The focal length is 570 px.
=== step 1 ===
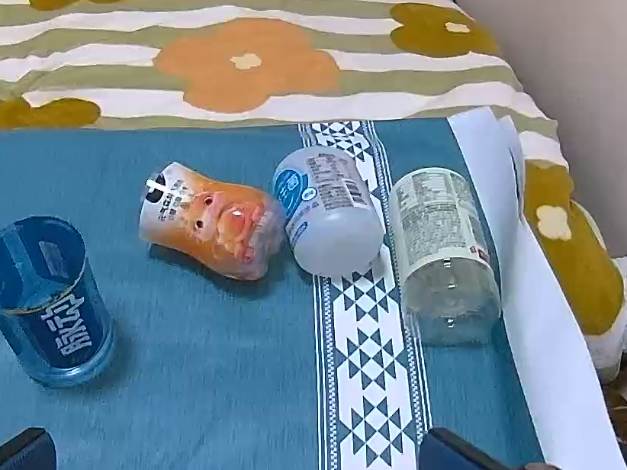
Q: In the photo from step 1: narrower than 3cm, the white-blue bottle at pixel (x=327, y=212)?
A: No
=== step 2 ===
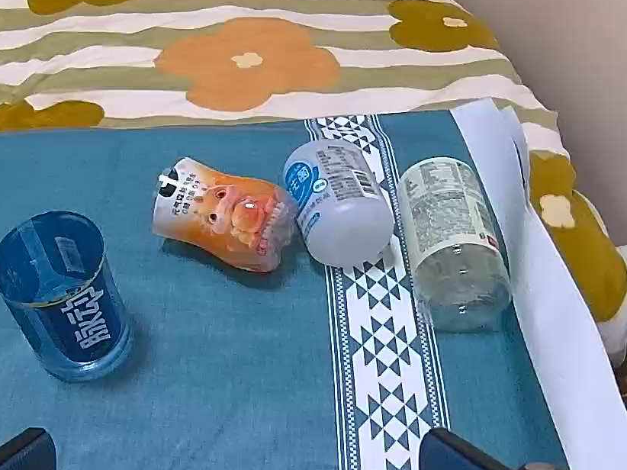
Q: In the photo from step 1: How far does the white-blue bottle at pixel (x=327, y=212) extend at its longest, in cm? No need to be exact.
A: About 9cm
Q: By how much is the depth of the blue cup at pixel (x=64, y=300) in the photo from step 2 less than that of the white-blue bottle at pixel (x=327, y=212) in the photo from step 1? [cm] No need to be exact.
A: 7cm
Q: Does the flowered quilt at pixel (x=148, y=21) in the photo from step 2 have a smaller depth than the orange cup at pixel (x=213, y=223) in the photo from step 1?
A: No
